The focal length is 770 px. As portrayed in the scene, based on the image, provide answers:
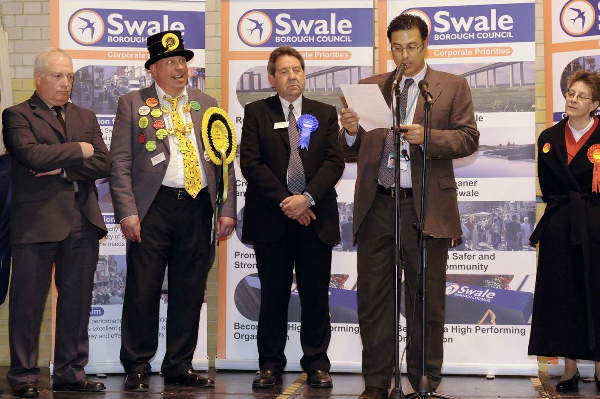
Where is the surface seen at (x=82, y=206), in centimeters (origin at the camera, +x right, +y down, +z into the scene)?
(-126, 4, 444)

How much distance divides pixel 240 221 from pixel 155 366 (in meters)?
1.12

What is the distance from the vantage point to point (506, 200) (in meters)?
5.05

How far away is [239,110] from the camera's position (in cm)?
526

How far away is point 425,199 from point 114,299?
8.34 feet

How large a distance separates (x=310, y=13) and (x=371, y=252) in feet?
6.61

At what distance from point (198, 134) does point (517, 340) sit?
2.43m

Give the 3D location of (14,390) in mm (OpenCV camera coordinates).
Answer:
(-1580, 1054, 4212)

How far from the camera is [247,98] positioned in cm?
524

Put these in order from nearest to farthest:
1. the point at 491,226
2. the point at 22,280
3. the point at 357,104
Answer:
the point at 357,104, the point at 22,280, the point at 491,226

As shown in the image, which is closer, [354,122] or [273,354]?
[354,122]

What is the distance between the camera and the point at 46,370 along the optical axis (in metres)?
5.49

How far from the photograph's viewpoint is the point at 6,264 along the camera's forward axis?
4641 mm

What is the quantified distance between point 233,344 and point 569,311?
216cm

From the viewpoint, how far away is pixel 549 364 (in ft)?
16.6

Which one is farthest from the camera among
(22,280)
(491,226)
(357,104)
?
(491,226)

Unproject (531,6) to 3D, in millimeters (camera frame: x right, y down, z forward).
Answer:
(1505, -1254, 5012)

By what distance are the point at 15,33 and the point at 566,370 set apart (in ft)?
15.4

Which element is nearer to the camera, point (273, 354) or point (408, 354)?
point (408, 354)

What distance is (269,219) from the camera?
178 inches

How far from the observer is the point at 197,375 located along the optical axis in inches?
180

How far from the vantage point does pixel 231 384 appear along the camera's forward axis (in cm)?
464

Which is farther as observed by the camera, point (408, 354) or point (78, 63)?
point (78, 63)
